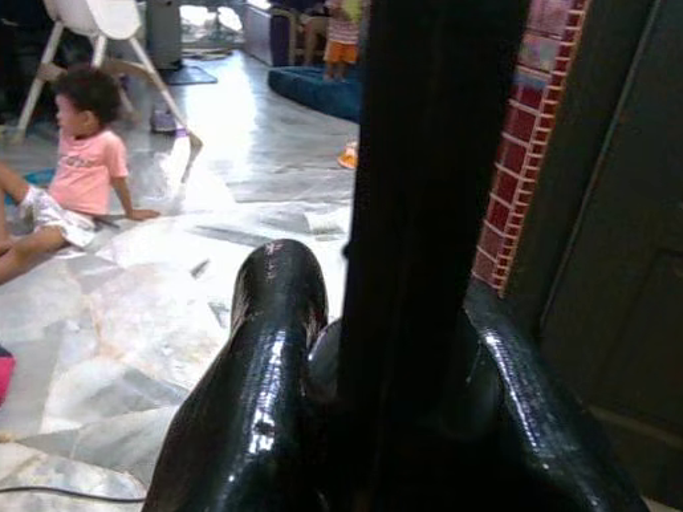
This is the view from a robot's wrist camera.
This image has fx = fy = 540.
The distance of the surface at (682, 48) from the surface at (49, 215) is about 60.2 inches.
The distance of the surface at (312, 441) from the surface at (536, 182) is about 31.3 inches.
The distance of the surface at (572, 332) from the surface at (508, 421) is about 36.3 inches.
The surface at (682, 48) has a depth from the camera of 26.4 inches.
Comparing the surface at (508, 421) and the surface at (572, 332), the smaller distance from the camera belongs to the surface at (508, 421).
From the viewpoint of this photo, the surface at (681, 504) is 37.4 inches away.
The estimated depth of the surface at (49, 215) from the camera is 60.5 inches.
